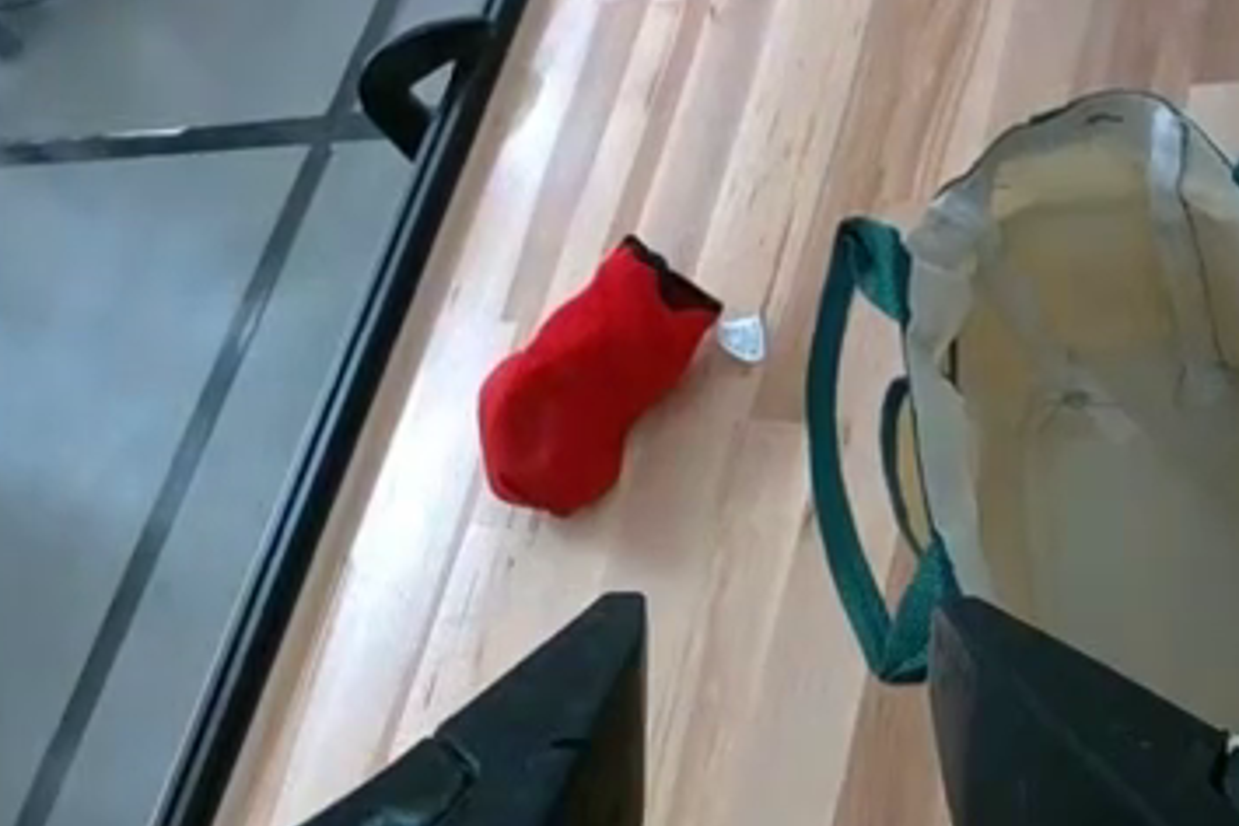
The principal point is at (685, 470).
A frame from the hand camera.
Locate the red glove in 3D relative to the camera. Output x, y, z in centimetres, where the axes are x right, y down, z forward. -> -4.6, -3.6, 51.3
